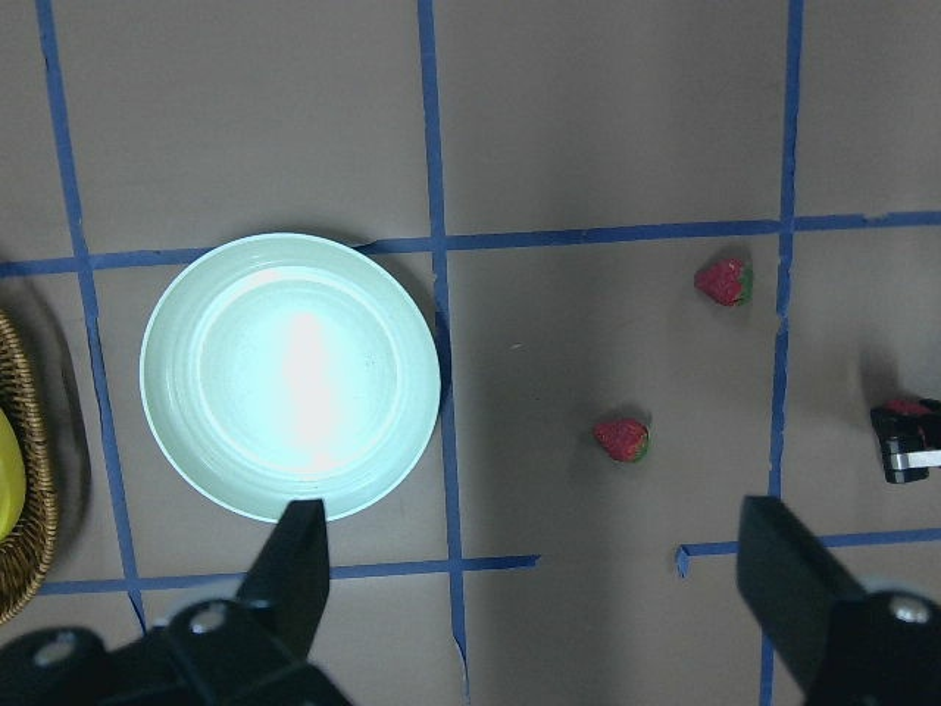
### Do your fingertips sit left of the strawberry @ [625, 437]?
Yes

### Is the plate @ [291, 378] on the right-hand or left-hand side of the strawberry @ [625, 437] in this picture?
Left

